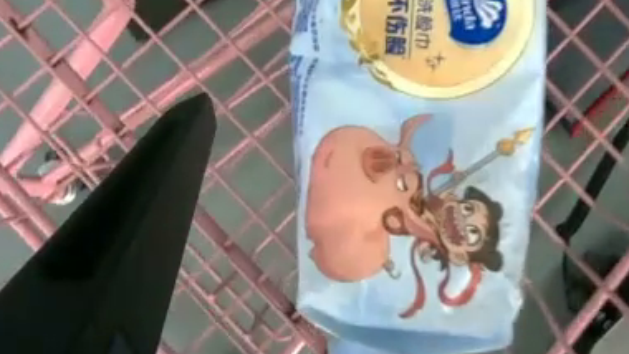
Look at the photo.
### What is the distance between the camera and pixel (499, 136)?
[a] 95 millimeters
[b] 156 millimeters
[b] 156 millimeters

### Report the depth value at pixel (83, 318).
[a] 23 millimeters
[b] 81 millimeters
[c] 43 millimeters
[b] 81 millimeters

### pixel (15, 353) vs pixel (412, 235), which is further away
[a] pixel (412, 235)
[b] pixel (15, 353)
[a] pixel (412, 235)

### What's the depth to pixel (312, 23)?
[a] 174 millimeters
[b] 95 millimeters
[a] 174 millimeters

